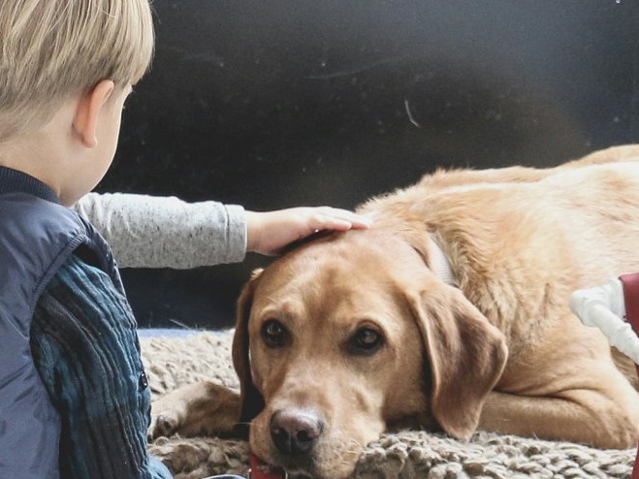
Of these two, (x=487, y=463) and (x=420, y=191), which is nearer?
(x=487, y=463)

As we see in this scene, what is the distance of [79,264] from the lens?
1737 mm

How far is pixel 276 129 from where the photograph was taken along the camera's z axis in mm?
3625

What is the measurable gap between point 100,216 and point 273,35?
110 centimetres

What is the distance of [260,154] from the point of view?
143 inches

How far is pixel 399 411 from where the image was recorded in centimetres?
263

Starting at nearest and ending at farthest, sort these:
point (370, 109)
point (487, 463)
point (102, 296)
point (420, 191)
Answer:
point (102, 296)
point (487, 463)
point (420, 191)
point (370, 109)

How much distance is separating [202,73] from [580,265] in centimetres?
106

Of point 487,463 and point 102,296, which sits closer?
point 102,296

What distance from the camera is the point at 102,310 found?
1.72 meters

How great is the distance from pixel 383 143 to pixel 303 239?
1008mm

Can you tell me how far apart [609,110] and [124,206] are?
5.15 feet

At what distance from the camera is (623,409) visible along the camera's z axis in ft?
8.72

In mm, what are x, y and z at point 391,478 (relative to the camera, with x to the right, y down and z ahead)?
(102, 341, 2425)

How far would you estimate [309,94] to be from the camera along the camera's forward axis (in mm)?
3641

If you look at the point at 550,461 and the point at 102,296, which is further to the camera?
the point at 550,461

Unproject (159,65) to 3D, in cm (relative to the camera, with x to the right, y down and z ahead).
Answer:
(-33, -36, 353)

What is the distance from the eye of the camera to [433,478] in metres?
2.40

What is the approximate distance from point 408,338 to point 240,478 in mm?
582

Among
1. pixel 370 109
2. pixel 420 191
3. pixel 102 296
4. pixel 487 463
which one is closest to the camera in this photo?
pixel 102 296

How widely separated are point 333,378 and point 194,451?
24cm

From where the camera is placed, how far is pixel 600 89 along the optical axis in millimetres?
3841

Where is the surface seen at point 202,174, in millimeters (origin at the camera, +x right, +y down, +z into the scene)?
(-248, -138, 3582)
